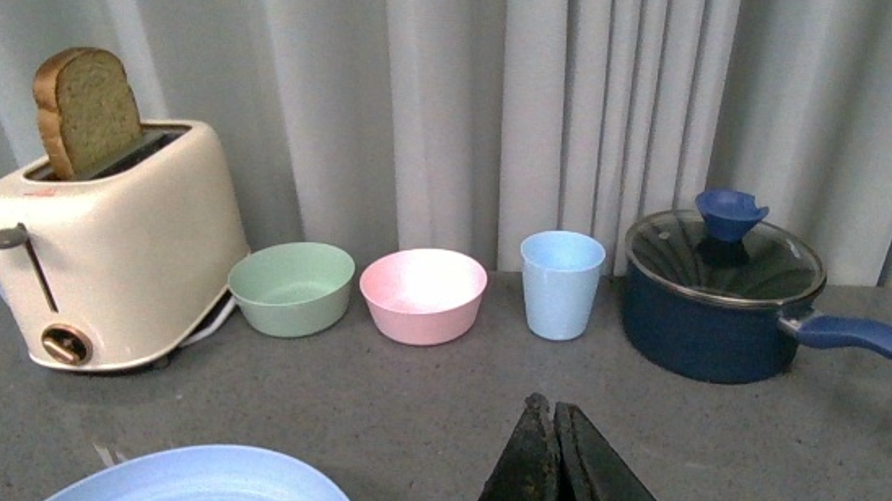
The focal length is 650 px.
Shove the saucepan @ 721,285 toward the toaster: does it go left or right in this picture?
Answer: left
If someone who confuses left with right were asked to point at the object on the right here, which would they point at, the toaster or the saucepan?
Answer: the toaster
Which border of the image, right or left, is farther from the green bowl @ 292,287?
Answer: right
